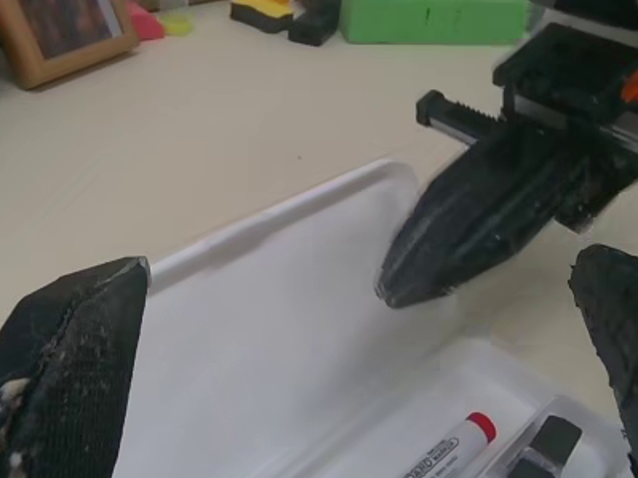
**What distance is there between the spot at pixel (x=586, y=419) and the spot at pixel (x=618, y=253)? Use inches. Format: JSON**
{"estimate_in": 8.2}

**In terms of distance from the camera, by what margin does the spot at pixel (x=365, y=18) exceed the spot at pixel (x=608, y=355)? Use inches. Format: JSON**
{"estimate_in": 22.2}

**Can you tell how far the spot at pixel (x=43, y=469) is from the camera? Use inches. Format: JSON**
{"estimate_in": 2.5}

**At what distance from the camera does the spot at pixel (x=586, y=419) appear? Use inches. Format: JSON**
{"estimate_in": 11.0}

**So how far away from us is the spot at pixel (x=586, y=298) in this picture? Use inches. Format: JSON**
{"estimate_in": 3.9}

